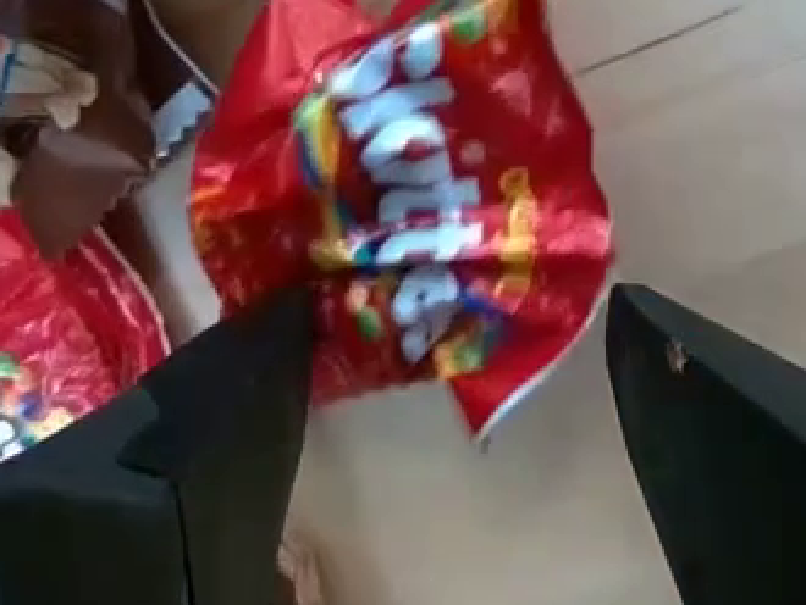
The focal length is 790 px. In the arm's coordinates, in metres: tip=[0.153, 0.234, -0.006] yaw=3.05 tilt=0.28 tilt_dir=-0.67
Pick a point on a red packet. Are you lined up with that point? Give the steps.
Red packet: at (404, 193)
Going straight down, the gripper lands at: (469, 324)
Offset right in the image ≈ -0.006 m
Offset up in the image ≈ 0.021 m
Image right, in the arm's axes = (cos(yaw), sin(yaw)) = (cos(3.05), sin(3.05)) = (-0.996, 0.091)
Image up, in the arm's axes = (-sin(yaw), cos(yaw)) = (-0.091, -0.996)
Move = offset right · image right + offset up · image up = -0.006 · (-0.996, 0.091) + 0.021 · (-0.091, -0.996) = (0.004, -0.021) m
Target = tip + move = (0.153, 0.234) + (0.004, -0.021) = (0.157, 0.213) m
Distance to move = √(0.004² + (-0.021)²) = 0.021 m
Lined up (within 0.02 m)? 0.021 ≥ 0.02, so no
